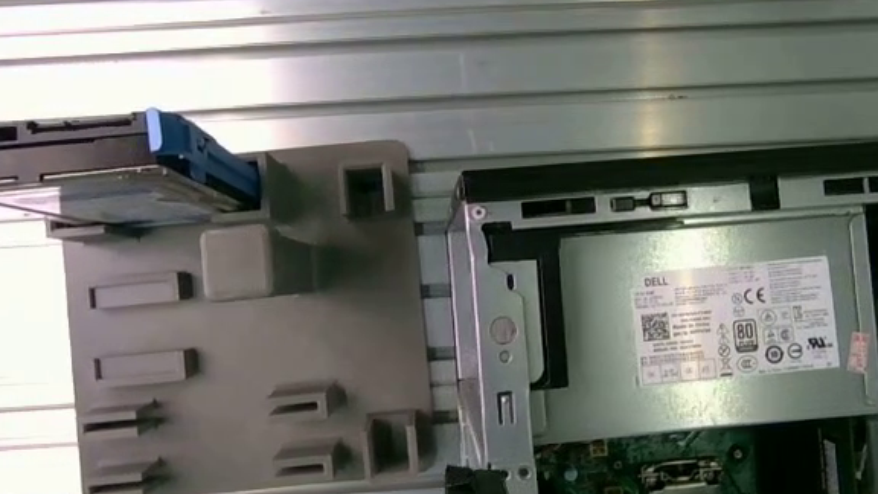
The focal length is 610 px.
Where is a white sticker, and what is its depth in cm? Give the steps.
Pixel: (755, 317)
Opposite edges: (635, 330), (833, 311)
Apparent span = sqrt((833 - 635)^2 + (330 - 311)^2) = 199 px
Real span ≈ 7.6 cm
Depth = focal length * real span / apparent span = 610 * 7.6 / 199 = 23.3 cm
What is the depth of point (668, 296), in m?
0.23
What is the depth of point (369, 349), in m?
0.37
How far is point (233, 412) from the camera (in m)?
0.37
